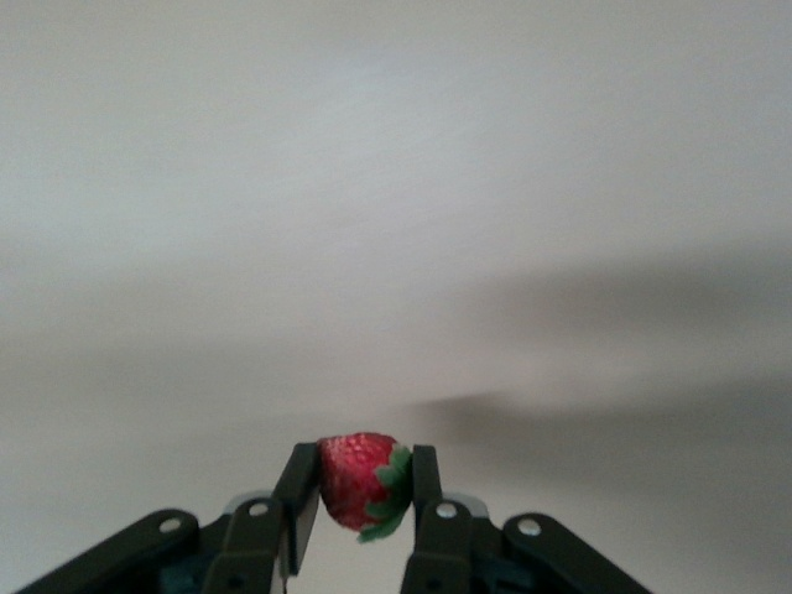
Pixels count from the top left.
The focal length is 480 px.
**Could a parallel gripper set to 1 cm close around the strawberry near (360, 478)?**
No

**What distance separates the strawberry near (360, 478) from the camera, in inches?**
5.4 in

